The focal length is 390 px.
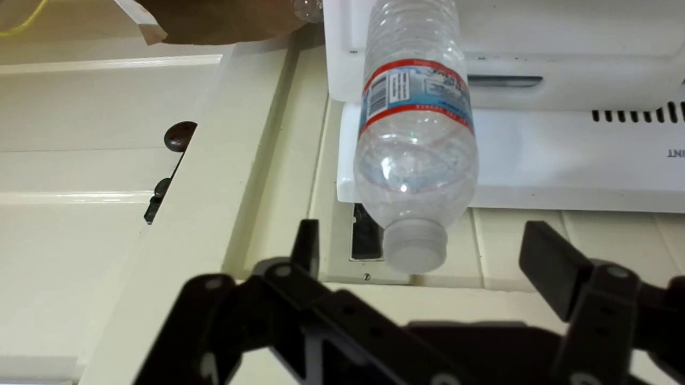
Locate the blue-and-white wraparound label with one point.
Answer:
(419, 97)

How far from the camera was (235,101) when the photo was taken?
0.513m

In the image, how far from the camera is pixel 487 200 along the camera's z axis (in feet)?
1.171

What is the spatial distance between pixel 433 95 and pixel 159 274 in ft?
0.966

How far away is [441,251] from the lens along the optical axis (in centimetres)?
17.5

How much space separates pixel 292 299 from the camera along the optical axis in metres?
0.102

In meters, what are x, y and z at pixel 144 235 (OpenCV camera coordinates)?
(-0.278, 0.058, 0.544)

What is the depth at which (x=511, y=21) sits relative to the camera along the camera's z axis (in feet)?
0.942

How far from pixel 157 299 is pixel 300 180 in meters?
0.184

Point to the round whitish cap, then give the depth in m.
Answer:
(415, 246), 0.171 m

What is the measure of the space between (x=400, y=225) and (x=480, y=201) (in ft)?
0.683

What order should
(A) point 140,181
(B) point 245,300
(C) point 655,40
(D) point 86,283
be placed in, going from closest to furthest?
(B) point 245,300 → (C) point 655,40 → (D) point 86,283 → (A) point 140,181

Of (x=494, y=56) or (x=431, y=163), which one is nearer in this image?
(x=431, y=163)

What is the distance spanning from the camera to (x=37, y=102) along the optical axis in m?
0.781

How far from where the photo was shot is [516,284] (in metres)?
0.342

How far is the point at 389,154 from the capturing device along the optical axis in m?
0.179

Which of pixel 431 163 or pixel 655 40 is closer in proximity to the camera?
pixel 431 163

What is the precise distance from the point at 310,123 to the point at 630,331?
447 mm

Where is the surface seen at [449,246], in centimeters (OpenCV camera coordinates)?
(9.9, 5.0, 37.1)
